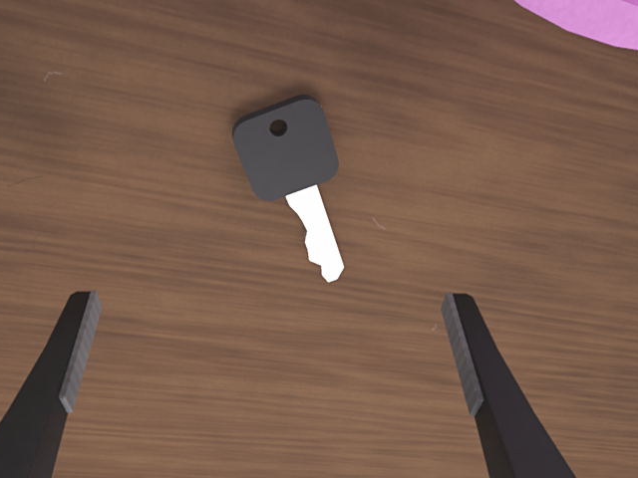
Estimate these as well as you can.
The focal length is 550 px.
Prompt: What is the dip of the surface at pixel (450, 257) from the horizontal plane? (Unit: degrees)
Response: ~0 degrees

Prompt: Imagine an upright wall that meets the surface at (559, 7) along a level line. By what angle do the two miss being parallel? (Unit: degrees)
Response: ~90 degrees

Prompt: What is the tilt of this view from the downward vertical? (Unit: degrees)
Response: ~34 degrees

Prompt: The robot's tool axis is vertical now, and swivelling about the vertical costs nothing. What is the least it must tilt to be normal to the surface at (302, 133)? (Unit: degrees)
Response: ~0 degrees

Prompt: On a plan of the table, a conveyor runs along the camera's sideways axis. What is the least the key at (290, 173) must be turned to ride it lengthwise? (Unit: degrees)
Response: ~74 degrees

